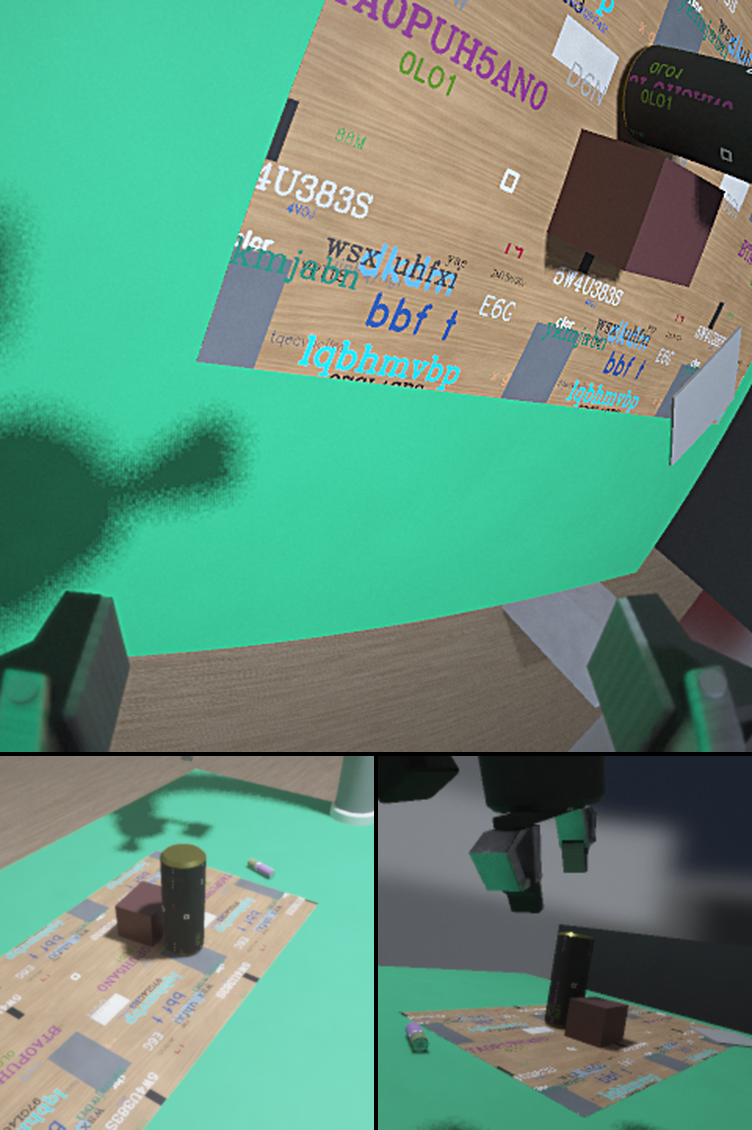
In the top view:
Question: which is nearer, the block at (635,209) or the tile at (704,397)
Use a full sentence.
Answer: For the block at (635,209) versus the tile at (704,397), closer to the camera is the block.

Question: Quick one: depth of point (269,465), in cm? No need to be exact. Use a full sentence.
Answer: The z-distance from the camera to point (269,465) is 28 cm.

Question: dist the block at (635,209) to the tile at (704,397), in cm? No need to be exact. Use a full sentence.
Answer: The 3D distance between the block at (635,209) and the tile at (704,397) comes to 31 cm.

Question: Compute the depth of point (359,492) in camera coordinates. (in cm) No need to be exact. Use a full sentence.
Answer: The camera sees point (359,492) at a depth of 33 cm.

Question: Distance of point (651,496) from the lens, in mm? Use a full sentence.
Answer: In camera coordinates, point (651,496) has a depth of 560 mm.

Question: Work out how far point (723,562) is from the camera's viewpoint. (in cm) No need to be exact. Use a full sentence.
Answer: The depth of point (723,562) is 70 cm.

